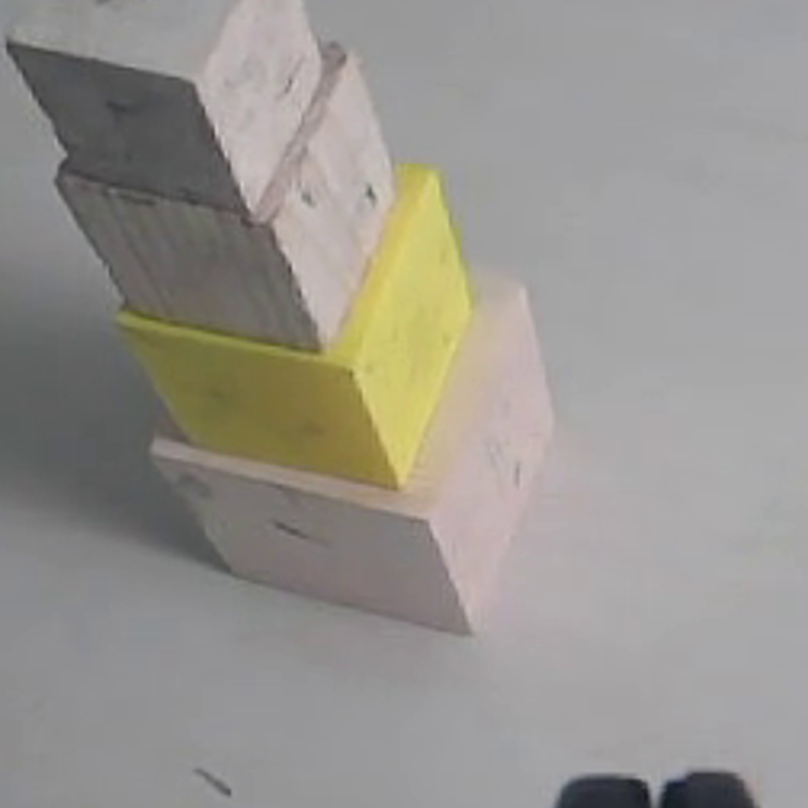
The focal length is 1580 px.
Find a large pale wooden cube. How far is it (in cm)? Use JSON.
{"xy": [168, 52], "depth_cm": 28.8}
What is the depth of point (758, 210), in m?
0.55
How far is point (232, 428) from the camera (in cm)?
40.1
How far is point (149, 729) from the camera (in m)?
0.47
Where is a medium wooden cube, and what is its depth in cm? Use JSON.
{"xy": [187, 261], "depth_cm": 33.8}
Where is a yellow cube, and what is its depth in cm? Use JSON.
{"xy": [344, 412], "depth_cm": 37.7}
